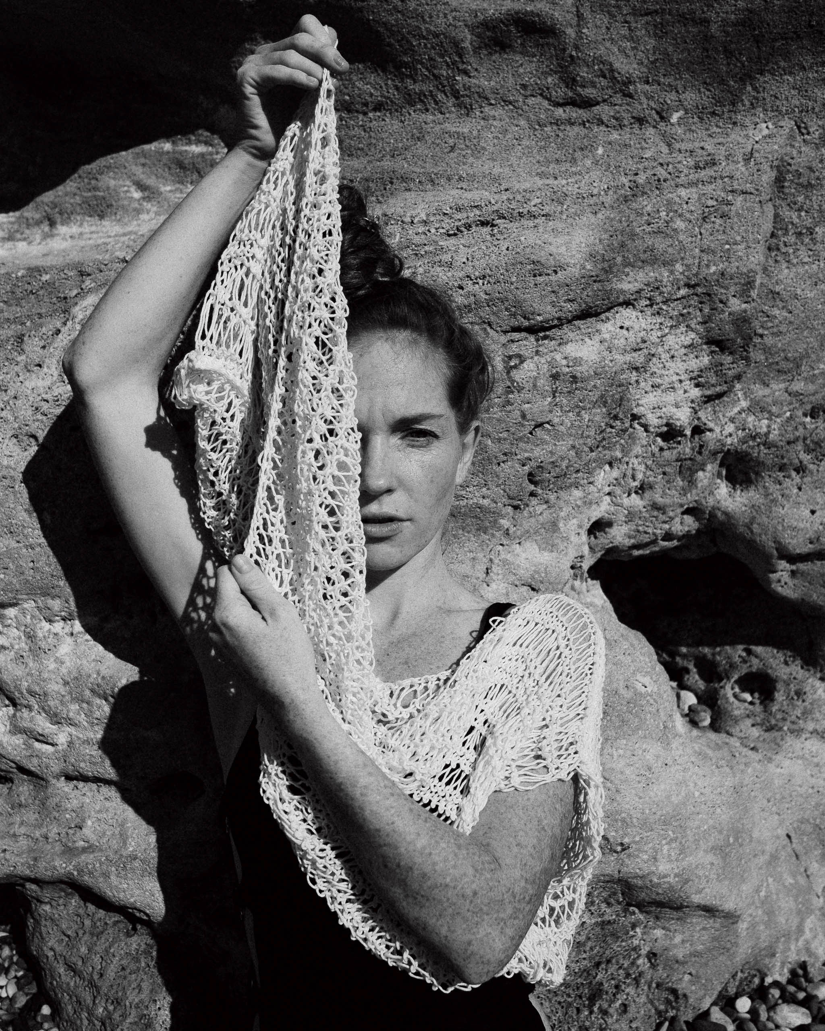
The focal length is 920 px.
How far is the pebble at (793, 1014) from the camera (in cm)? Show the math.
Opposite edges: (769, 1015), (811, 1017)
Real size ≈ 5.9 cm
Size in pixels = √((811 - 769)² + (1017 - 1015)²) = 42 px
Distance from the camera = focal length × real size / size in pixels = 920 × 5.9 / 42 = 129.2 cm
